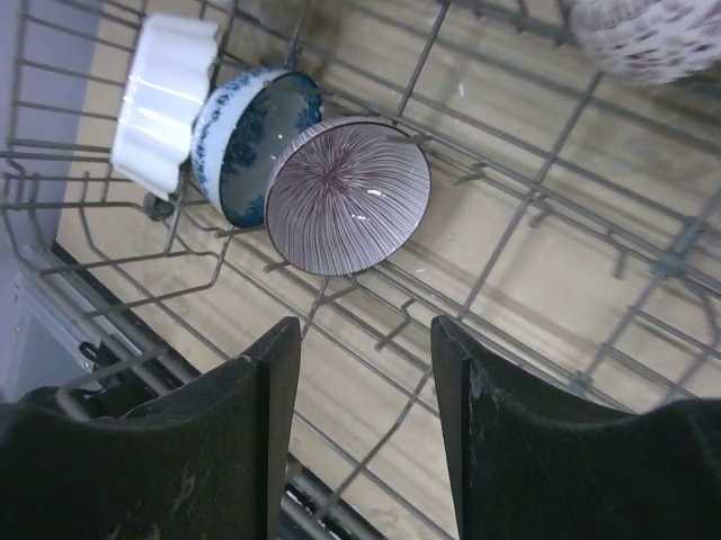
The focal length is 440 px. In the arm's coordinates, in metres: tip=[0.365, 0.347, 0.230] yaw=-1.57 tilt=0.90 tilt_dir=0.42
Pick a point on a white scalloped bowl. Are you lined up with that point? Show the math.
White scalloped bowl: pixel (169, 83)
Spot straight below the gripper: (492, 272)
Offset right in the image ≈ -0.180 m
Offset up in the image ≈ 0.127 m
Image right, in the arm's axes = (cos(yaw), sin(yaw)) = (cos(-1.57), sin(-1.57)) = (0.001, -1.000)
Image up, in the arm's axes = (-sin(yaw), cos(yaw)) = (1.000, 0.001)
Move = offset right × image right + offset up × image up = -0.180 × (0.001, -1.000) + 0.127 × (1.000, 0.001) = (0.127, 0.180) m
Target = tip + move = (0.365, 0.347) + (0.127, 0.180) = (0.492, 0.527) m
Length of the move = √(0.127² + 0.180²) = 0.220 m
Lined up (within 0.02 m)? 0.220 ≥ 0.02, so no
